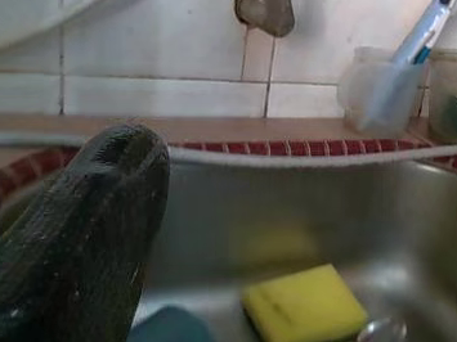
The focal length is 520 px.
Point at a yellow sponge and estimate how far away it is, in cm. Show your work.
Pixel: (304, 310)
Edges: (254, 324), (353, 296)
Size in the image = sqrt((353 - 254)^2 + (324 - 296)^2) = 103 px
True size ≈ 9.5 cm
Depth = focal length * true size / size in the image = 520 * 9.5 / 103 = 48.0 cm
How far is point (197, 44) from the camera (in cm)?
47.6
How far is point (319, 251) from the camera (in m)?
0.496
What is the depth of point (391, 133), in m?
0.516
